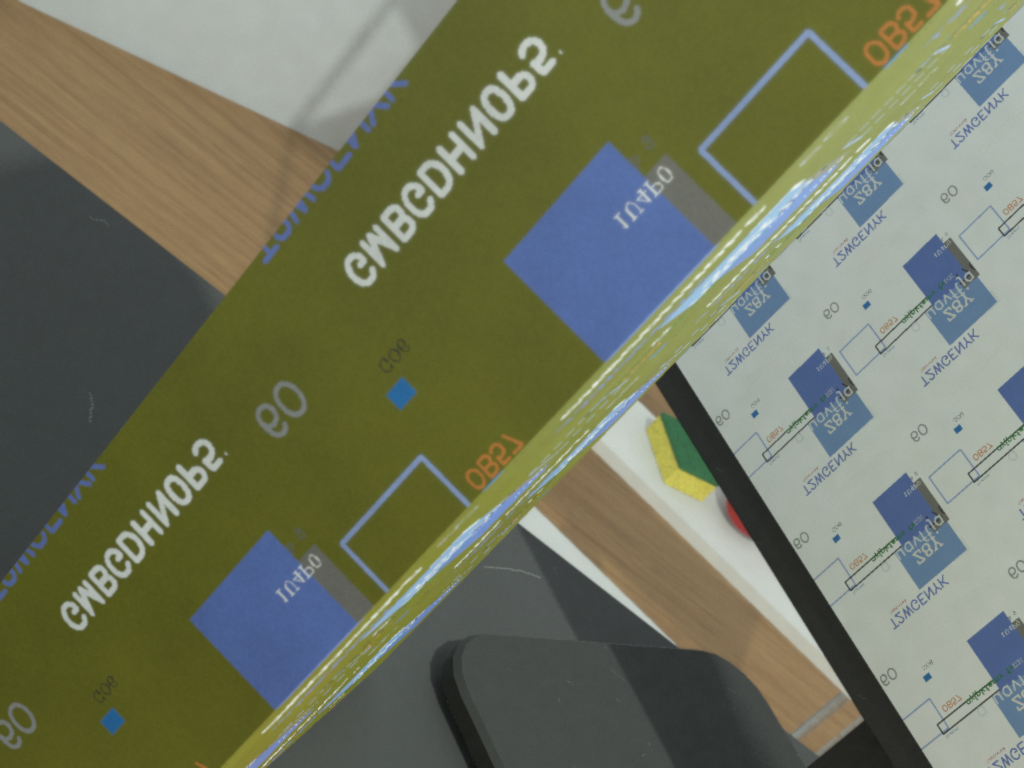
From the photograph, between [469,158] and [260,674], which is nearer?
[469,158]

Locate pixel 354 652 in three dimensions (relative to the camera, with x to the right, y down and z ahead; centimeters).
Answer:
(-3.3, 5.6, 35.8)

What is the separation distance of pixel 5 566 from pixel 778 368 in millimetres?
258

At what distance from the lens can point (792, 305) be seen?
1.881 feet

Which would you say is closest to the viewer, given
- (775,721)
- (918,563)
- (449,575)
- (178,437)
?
(178,437)

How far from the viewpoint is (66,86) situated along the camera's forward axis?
2.604 metres

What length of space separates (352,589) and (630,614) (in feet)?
1.259

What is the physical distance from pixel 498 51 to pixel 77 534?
12.1 centimetres

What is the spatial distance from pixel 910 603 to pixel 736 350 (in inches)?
4.32

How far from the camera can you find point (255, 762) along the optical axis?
0.399 m

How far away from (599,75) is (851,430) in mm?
320

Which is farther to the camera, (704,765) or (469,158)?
(704,765)

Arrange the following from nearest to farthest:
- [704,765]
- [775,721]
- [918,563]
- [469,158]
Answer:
[469,158], [918,563], [704,765], [775,721]

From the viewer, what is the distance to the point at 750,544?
1.993m

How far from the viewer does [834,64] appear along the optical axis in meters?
0.238

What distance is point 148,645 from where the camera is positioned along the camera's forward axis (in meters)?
0.309

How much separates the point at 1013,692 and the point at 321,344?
298mm

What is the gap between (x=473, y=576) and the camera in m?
0.610

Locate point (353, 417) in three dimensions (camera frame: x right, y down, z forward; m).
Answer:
(-0.026, 0.006, 0.281)

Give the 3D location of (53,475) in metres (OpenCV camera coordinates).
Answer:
(-0.135, 0.027, 0.503)

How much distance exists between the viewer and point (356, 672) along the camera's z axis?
17.43 inches

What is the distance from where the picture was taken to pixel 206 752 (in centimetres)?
31.0

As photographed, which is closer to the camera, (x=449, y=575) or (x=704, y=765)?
(x=449, y=575)
